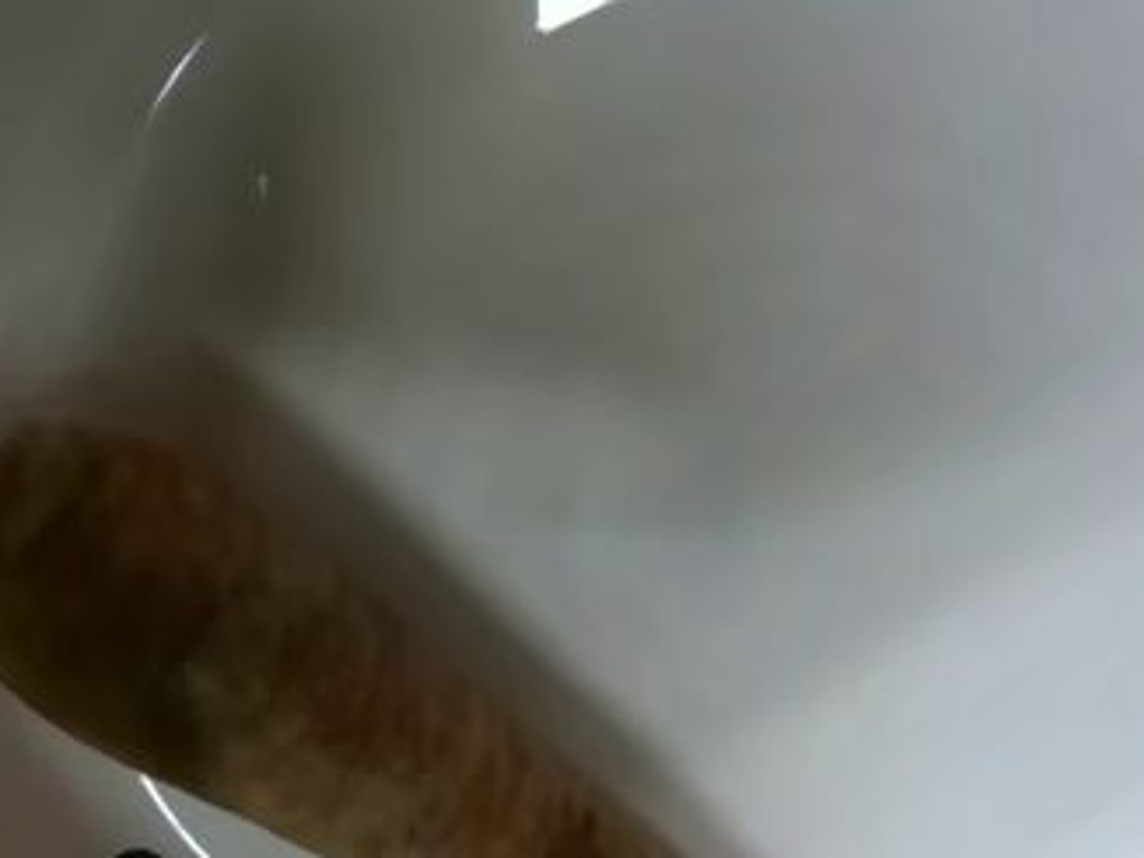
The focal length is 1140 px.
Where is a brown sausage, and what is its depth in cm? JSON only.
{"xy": [194, 646], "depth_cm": 9.9}
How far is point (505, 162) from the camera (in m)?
0.110
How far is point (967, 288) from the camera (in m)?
0.118
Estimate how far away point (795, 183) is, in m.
0.113
